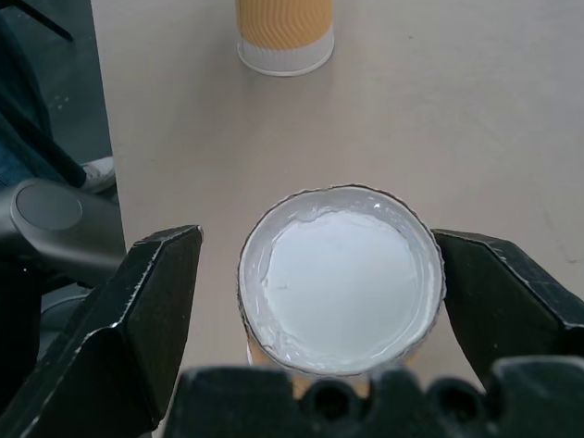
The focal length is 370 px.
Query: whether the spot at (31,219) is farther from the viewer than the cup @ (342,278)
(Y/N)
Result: Y
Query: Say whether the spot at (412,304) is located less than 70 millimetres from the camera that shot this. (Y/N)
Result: N
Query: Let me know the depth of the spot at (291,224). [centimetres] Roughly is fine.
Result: 10 centimetres
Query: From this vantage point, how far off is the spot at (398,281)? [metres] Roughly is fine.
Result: 0.09 metres
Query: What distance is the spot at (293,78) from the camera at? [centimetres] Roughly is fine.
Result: 26 centimetres
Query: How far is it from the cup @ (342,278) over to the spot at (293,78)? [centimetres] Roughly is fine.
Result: 21 centimetres
